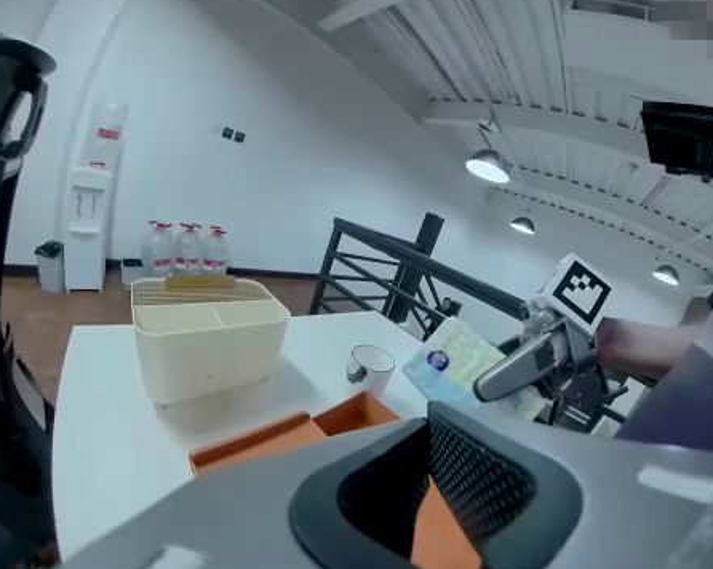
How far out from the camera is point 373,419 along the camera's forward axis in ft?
1.287

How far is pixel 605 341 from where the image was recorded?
0.176 m

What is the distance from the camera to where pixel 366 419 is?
40.1 centimetres

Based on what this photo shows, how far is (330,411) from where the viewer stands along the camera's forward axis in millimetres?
354
